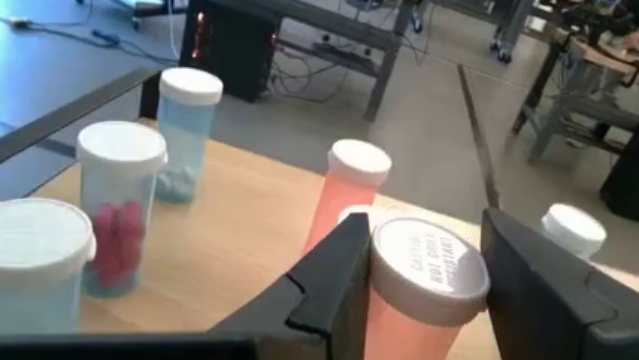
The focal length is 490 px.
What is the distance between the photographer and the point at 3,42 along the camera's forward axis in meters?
2.694

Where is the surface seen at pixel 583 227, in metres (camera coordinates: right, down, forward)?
(0.116, 0.021, 0.201)

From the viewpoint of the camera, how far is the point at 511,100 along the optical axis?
4.242 meters

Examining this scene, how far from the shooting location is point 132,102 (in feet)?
1.011

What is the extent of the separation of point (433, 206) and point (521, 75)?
3.212 m

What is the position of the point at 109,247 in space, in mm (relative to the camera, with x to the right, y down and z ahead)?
(-72, 23, 181)

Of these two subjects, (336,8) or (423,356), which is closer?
(423,356)

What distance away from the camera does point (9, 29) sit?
2849 mm

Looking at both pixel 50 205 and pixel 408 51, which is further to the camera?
pixel 408 51

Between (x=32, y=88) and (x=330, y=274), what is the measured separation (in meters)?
2.686

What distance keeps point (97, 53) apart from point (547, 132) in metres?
2.809

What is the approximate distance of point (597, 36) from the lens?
2946 mm

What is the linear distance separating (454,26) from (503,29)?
0.556 metres

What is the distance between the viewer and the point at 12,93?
90.58 inches

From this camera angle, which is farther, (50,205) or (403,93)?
(403,93)

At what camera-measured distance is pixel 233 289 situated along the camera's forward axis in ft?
0.711

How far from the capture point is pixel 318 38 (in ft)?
11.021

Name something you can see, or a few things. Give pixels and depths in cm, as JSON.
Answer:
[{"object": "white cap", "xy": [421, 283], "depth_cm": 8.7}]
